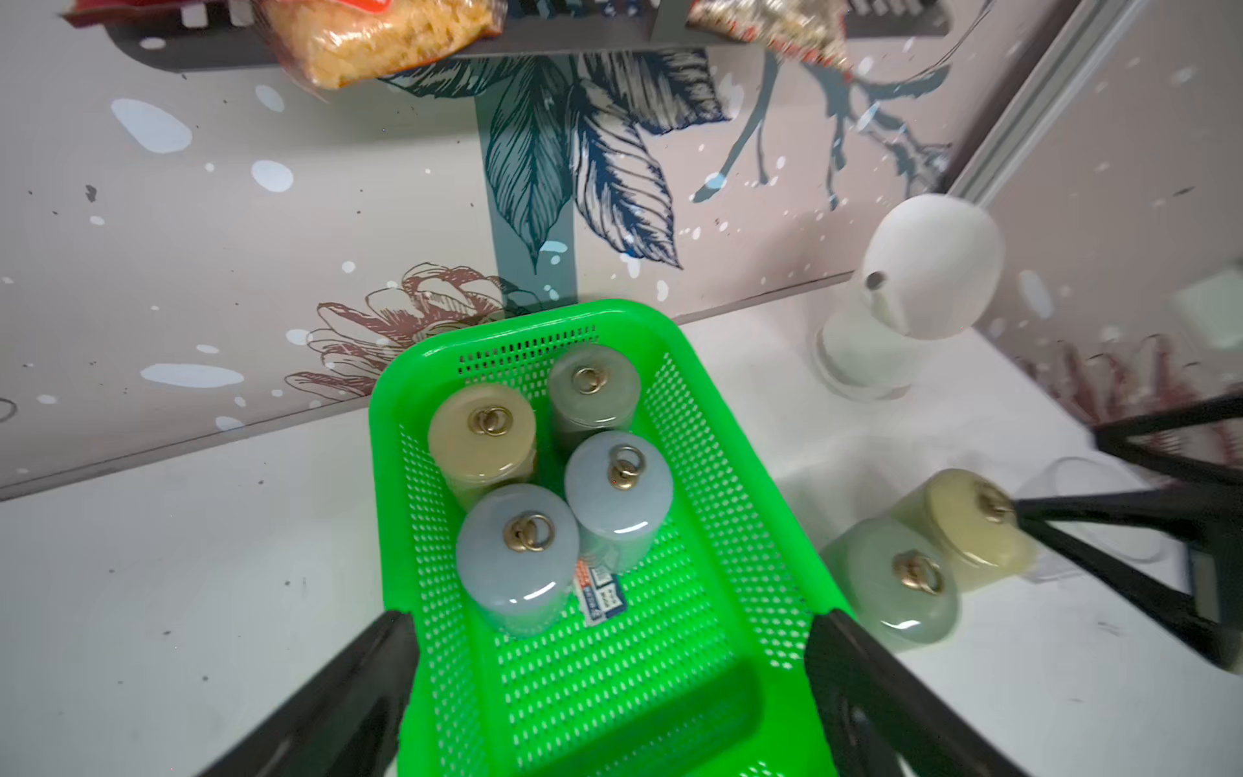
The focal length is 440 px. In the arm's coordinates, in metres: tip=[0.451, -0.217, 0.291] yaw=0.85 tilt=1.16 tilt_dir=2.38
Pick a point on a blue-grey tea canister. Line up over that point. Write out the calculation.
Blue-grey tea canister: at (520, 529)
Going straight down, the gripper lands at: (575, 723)
Error right in the picture ≈ -0.044 m
Error up in the picture ≈ 0.088 m
Picture right, in the arm's axes = (cos(yaw), sin(yaw)) = (cos(0.85), sin(0.85)) = (0.660, 0.751)
Picture up, in the arm's axes = (-sin(yaw), cos(yaw)) = (-0.751, 0.660)
Move = error right * picture right + error up * picture up = -0.044 * (0.660, 0.751) + 0.088 * (-0.751, 0.660) = (-0.095, 0.025) m
Goal = tip + move = (0.451, -0.217) + (-0.095, 0.025) = (0.356, -0.192) m
Length of the move = sqrt((-0.095)^2 + 0.025^2) = 0.098 m
Lined up to begin with (within 0.02 m)? 0.098 >= 0.02, so no
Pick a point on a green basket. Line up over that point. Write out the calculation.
Green basket: at (675, 689)
Going straight down, the gripper lands at: (575, 723)
Error right in the picture ≈ 0.072 m
Error up in the picture ≈ 0.019 m
Picture right, in the arm's axes = (cos(yaw), sin(yaw)) = (cos(0.85), sin(0.85)) = (0.660, 0.751)
Picture up, in the arm's axes = (-sin(yaw), cos(yaw)) = (-0.751, 0.660)
Move = error right * picture right + error up * picture up = 0.072 * (0.660, 0.751) + 0.019 * (-0.751, 0.660) = (0.033, 0.067) m
Goal = tip + move = (0.451, -0.217) + (0.033, 0.067) = (0.484, -0.150) m
Length of the move = sqrt(0.033^2 + 0.067^2) = 0.075 m
Lined up to begin with (within 0.02 m)? 0.075 >= 0.02, so no
